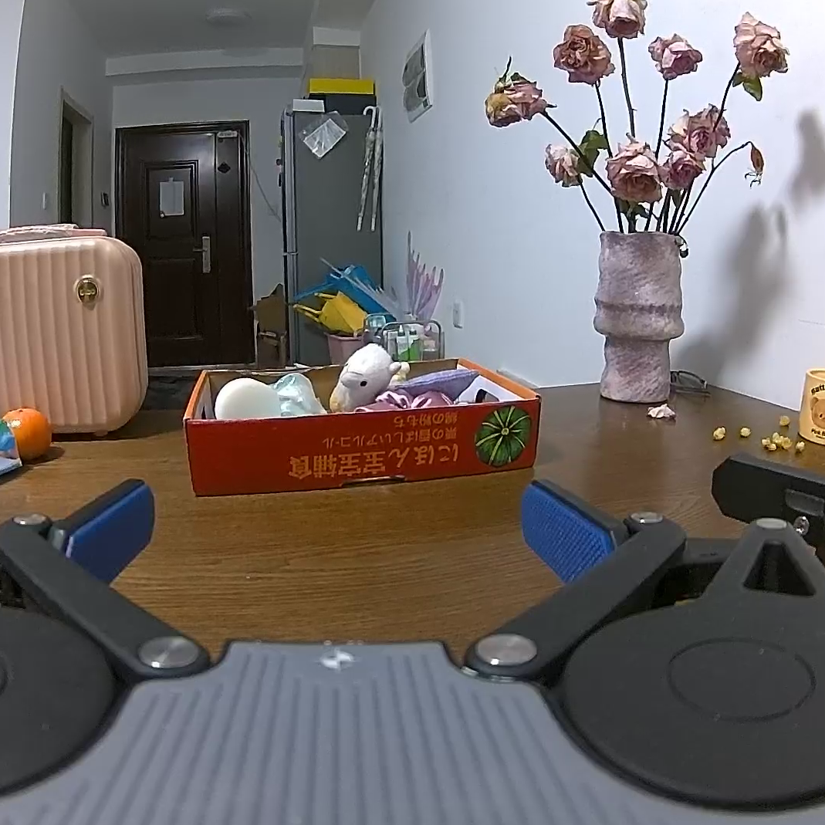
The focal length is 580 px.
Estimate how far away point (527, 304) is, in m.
1.58
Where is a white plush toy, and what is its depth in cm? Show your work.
Position in the image: (366, 375)
Endpoints: (348, 358), (375, 396)
Size in the image = √((375 − 348)² + (396 − 358)²) = 47 px
Physical size ≈ 5.0 cm
Distance = focal length × physical size ÷ size in the image = 580 × 5.0 ÷ 47 = 61.7 cm
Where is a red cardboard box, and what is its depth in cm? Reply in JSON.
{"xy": [344, 448], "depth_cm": 50.1}
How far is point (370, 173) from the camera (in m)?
3.25
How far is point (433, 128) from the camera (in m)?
2.29
